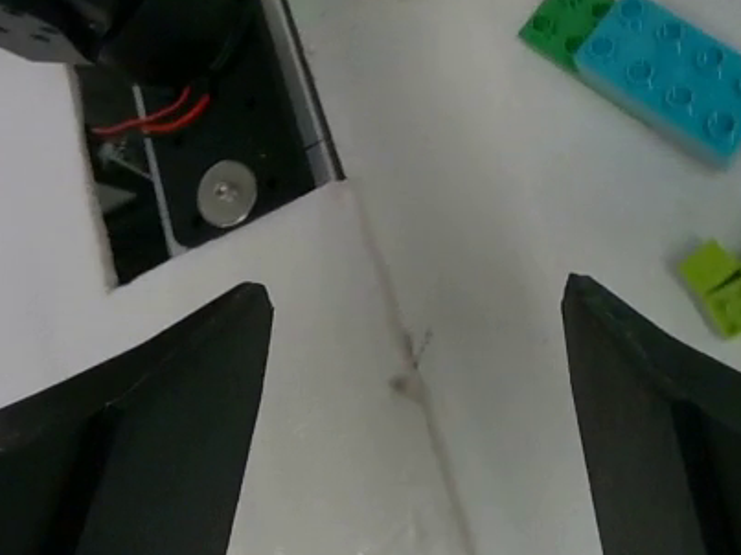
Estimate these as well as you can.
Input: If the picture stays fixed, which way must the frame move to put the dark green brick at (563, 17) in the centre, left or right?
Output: right
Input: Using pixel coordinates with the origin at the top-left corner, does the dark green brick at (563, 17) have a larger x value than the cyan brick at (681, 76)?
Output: no
